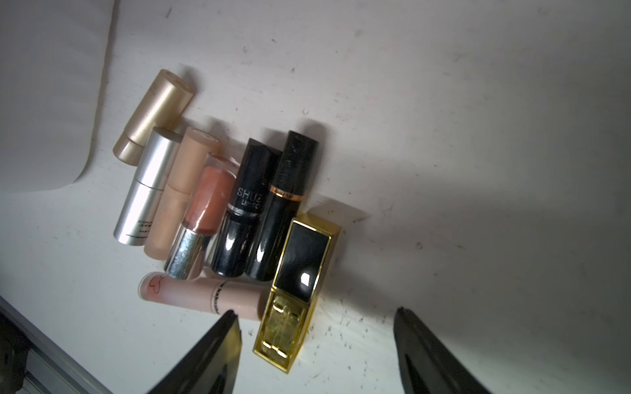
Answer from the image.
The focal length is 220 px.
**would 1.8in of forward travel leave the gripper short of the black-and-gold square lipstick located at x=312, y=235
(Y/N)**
N

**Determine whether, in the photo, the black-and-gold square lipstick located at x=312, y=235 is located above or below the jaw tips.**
above

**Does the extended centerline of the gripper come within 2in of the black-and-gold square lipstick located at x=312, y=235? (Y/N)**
Y

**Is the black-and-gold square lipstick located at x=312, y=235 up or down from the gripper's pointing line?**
up

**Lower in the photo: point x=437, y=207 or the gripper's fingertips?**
the gripper's fingertips

